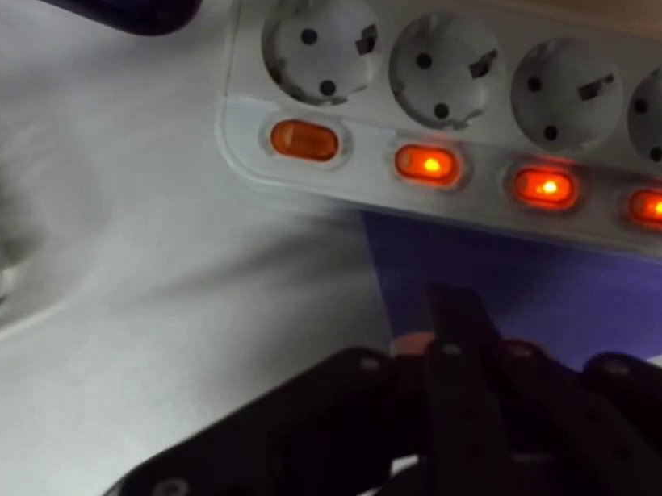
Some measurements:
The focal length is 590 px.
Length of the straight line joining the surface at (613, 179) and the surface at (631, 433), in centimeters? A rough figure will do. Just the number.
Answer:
13
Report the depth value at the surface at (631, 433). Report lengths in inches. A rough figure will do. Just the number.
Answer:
4
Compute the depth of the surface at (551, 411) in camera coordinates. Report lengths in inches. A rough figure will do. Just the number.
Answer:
4
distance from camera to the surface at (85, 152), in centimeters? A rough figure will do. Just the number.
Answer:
23
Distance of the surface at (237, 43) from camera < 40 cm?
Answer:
yes
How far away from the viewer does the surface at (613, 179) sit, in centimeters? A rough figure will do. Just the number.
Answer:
20
